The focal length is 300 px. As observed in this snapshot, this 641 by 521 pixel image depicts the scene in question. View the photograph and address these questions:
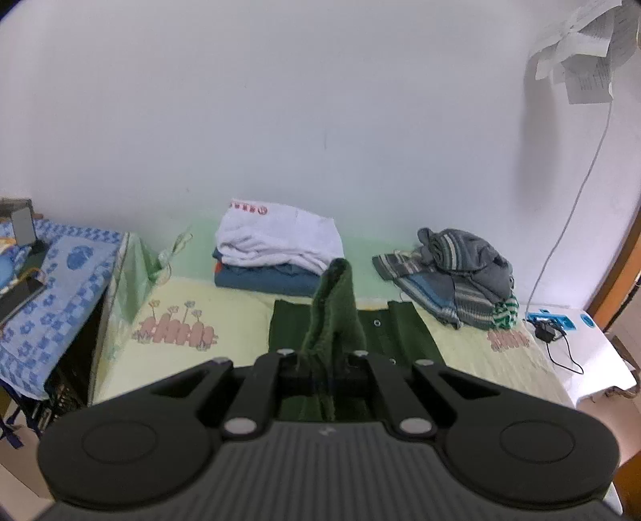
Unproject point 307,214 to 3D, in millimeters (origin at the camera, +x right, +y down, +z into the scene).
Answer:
(-48, -107, 610)

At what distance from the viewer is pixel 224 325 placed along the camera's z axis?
1.379ft

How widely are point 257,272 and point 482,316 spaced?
1.466 ft

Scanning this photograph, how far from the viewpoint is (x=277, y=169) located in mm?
629

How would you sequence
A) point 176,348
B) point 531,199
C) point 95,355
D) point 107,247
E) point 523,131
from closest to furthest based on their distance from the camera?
point 176,348
point 95,355
point 107,247
point 523,131
point 531,199

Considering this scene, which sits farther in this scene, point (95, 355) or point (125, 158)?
point (125, 158)

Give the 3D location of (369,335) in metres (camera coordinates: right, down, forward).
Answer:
(0.063, 0.109, 0.467)

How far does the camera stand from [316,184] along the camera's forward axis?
2.162ft

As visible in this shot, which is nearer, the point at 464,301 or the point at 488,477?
the point at 488,477

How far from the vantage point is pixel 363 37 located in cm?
48.5

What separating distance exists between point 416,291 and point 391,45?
0.532 m

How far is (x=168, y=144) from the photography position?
1.825 feet

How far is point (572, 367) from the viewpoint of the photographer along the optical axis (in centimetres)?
67.5

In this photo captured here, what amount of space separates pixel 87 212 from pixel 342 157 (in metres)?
0.682

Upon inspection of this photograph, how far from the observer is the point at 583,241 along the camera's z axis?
2.818ft

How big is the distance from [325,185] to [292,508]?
0.666 m

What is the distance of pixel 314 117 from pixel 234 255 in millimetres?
338

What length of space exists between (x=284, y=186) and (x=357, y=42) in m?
0.364

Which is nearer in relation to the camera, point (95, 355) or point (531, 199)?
point (95, 355)

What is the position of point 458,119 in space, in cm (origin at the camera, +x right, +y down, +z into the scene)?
(30.1, -34.8, 60.2)

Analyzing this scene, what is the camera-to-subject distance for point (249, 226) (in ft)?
1.684

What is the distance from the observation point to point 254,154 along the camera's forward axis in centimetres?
60.3

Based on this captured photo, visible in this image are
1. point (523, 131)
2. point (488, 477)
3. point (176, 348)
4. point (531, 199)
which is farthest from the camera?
point (531, 199)
